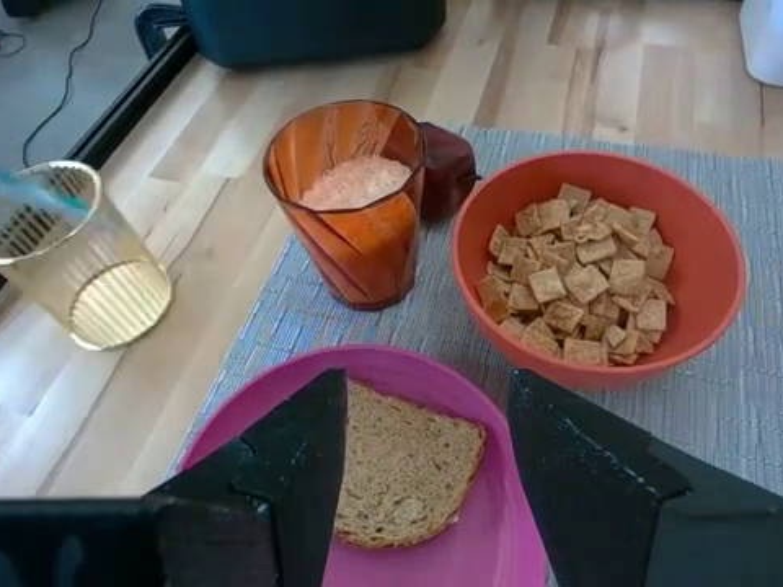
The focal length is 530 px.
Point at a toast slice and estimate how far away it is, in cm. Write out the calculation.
Position in the image: (413, 447)
Edges: (372, 547), (419, 406)
Size in the image = √((419 - 372)² + (547 - 406)²) = 149 px
Physical size ≈ 7.7 cm
Depth = focal length · physical size / size in the image = 530 · 7.7 / 149 = 27.4 cm
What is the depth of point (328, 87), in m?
0.50
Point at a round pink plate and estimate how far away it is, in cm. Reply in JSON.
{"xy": [485, 553], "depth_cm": 26.3}
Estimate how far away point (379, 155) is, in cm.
32.4
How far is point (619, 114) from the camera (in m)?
0.44
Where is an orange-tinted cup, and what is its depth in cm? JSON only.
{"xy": [359, 238], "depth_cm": 28.2}
